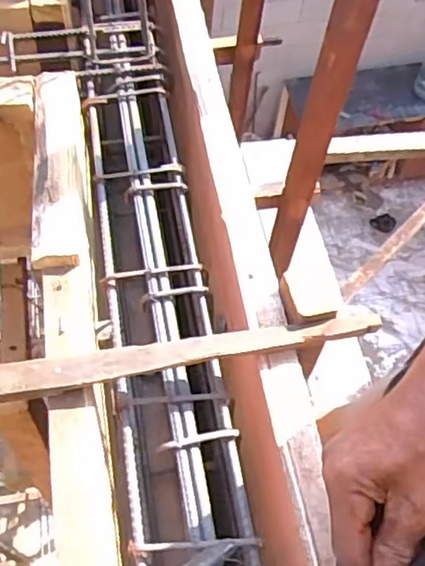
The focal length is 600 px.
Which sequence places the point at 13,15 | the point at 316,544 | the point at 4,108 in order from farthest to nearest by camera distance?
the point at 13,15
the point at 4,108
the point at 316,544

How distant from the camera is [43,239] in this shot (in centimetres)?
77.1

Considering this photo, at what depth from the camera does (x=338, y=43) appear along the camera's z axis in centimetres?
111.2

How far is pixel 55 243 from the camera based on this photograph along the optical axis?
0.77 metres

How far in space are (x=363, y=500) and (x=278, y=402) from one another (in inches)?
13.28

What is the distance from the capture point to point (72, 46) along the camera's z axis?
102.8 centimetres

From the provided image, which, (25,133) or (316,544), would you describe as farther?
(25,133)

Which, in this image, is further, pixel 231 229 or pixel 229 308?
pixel 229 308

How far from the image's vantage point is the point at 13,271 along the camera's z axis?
1.19 meters

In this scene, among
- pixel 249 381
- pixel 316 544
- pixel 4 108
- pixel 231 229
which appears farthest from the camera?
pixel 4 108

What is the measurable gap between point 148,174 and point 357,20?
0.49 m

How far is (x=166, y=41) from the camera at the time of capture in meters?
1.03

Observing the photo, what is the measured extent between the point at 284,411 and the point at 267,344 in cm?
8.2

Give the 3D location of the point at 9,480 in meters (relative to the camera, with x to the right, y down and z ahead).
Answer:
(-0.348, 0.339, 1.002)

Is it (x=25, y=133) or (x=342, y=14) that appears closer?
(x=25, y=133)

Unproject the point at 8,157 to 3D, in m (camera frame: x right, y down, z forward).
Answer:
(-0.361, -0.222, 1.030)

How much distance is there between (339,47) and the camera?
111.5cm

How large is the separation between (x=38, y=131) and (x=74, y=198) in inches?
5.58

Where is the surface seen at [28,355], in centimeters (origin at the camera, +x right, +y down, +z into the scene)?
(-35.8, 14.1, 113.6)

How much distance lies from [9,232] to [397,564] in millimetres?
1004

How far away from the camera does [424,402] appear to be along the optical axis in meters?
0.37

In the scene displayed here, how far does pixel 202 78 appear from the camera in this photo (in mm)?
938

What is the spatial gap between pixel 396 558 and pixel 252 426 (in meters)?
0.35
